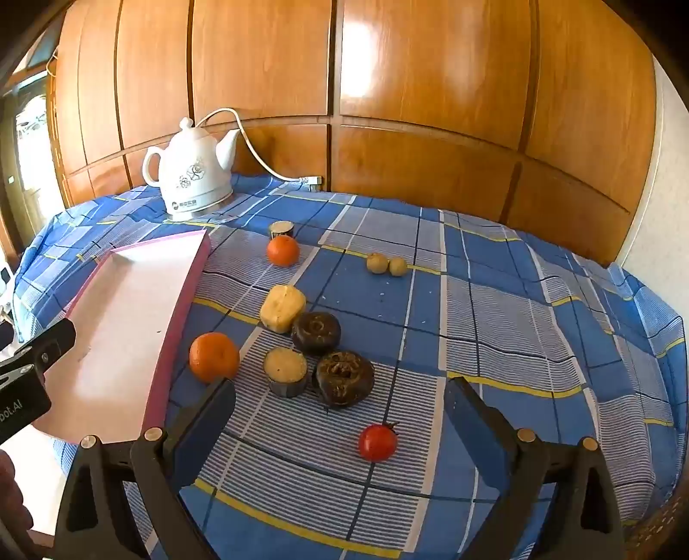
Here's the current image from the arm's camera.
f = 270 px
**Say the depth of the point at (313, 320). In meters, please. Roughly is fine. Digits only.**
0.23

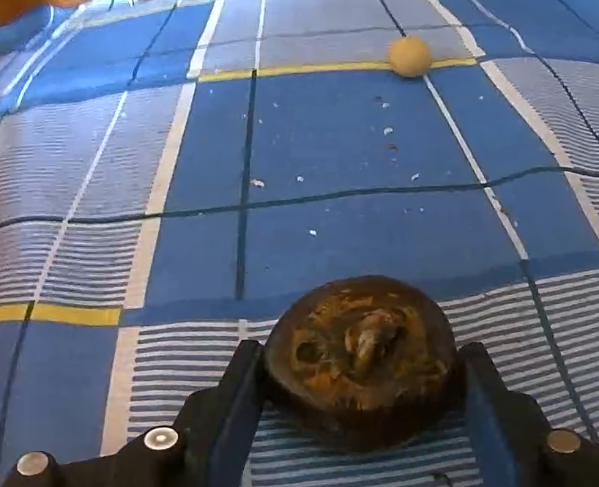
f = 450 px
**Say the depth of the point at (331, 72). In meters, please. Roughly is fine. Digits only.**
0.24

